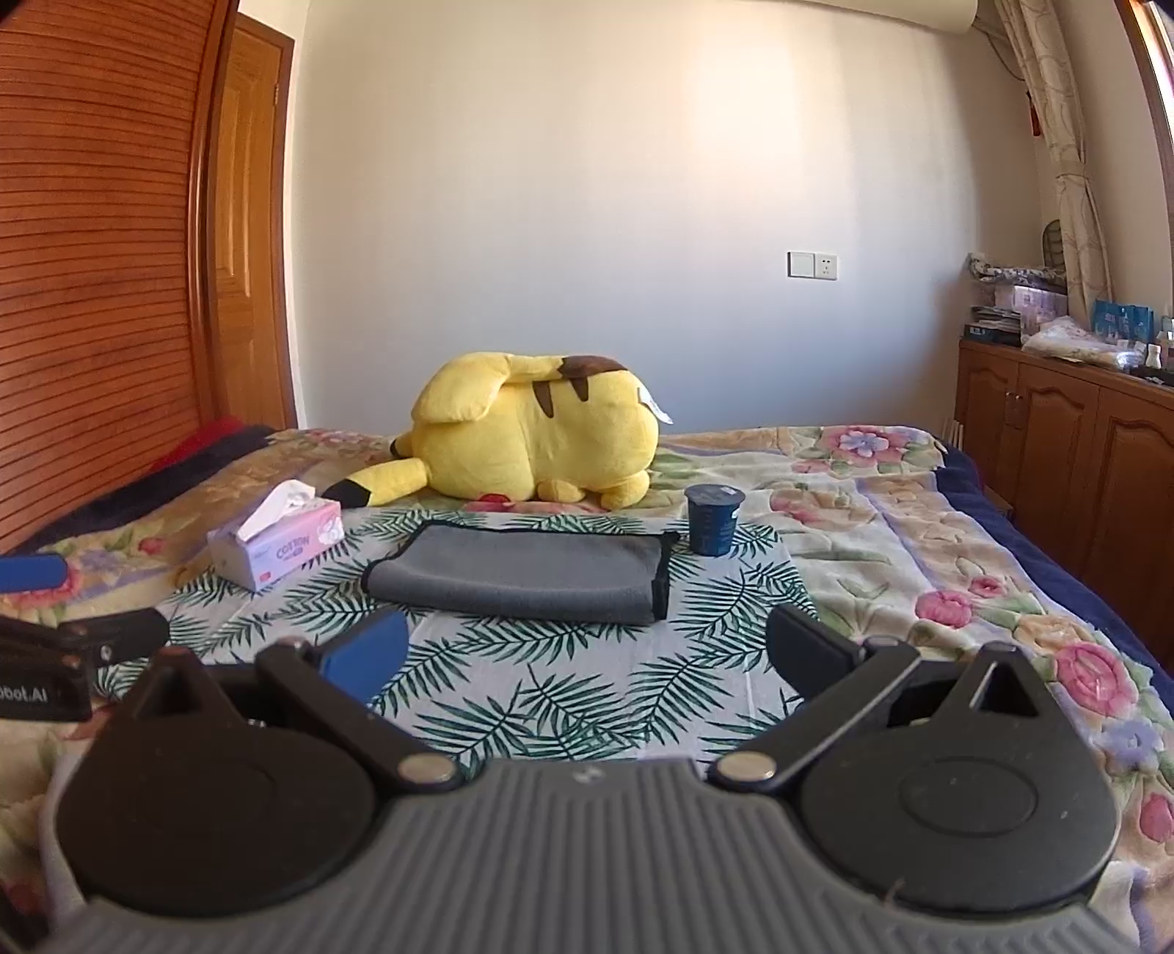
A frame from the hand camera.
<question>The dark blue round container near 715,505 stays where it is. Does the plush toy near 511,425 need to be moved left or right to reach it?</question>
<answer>right</answer>
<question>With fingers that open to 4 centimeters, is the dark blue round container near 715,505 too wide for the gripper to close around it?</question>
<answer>yes</answer>
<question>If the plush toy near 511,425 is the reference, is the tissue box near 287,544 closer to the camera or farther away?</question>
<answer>closer</answer>
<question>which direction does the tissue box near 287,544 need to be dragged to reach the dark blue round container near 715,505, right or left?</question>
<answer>right</answer>
